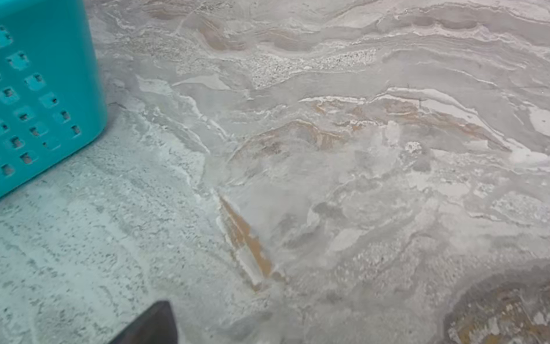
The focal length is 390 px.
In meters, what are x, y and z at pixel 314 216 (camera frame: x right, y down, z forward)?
(0.021, 0.020, 0.205)

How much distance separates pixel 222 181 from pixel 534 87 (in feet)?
0.664

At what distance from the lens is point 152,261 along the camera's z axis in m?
0.210

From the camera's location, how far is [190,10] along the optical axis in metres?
0.321

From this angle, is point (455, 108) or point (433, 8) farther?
point (433, 8)

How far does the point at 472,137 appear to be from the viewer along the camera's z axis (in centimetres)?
21.2

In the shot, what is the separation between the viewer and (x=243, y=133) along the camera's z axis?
0.796 feet

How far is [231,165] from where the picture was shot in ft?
0.759

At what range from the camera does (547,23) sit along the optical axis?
254 millimetres

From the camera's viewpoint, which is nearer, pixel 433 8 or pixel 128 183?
pixel 128 183

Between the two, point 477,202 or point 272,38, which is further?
point 272,38

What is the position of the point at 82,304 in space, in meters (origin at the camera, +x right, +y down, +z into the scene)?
(-0.079, 0.050, 0.204)

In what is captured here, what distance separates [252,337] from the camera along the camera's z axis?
0.596 ft

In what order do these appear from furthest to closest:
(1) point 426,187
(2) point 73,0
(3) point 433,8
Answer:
(3) point 433,8 → (1) point 426,187 → (2) point 73,0

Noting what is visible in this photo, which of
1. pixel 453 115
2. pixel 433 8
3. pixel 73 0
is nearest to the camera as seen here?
pixel 73 0

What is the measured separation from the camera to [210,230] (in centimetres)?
21.2

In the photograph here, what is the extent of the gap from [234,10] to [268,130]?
0.127 m

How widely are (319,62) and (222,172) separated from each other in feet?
0.320

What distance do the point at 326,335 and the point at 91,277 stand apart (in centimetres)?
11.0

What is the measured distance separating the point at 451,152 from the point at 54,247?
20.5 cm

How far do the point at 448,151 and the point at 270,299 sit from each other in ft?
0.388

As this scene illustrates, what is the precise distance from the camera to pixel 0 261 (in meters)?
0.223

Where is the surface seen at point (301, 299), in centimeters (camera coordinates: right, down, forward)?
(1.3, 5.1, 18.5)
